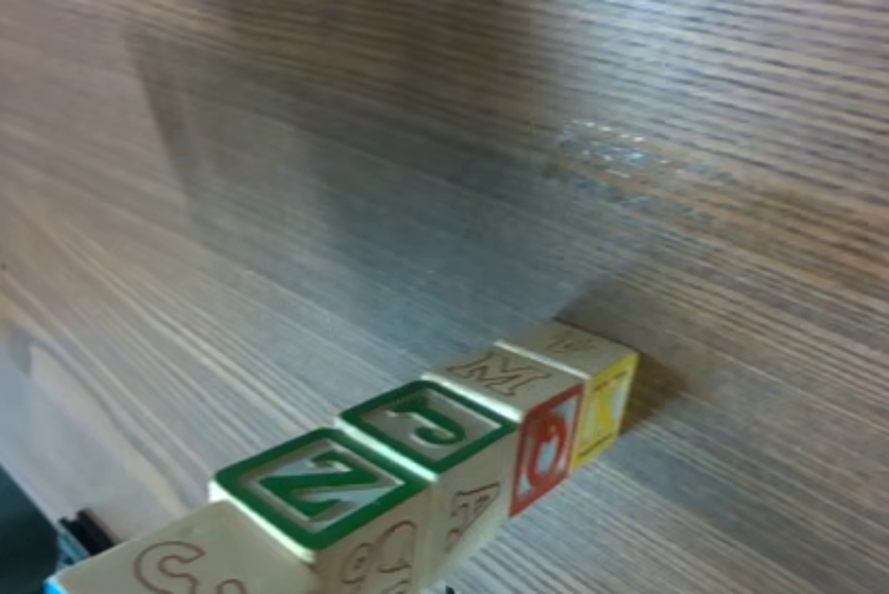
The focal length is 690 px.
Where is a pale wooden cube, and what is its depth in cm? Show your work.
Position in the image: (573, 349)
Endpoints: (550, 322), (618, 434)
Size in pixels = √((618 − 550)² + (434 − 322)²) = 131 px
Physical size ≈ 3.8 cm
Distance = focal length × physical size ÷ size in pixels = 690 × 3.8 ÷ 131 = 20.0 cm
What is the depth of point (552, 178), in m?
0.197
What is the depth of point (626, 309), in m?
0.194
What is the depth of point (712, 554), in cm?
19.7
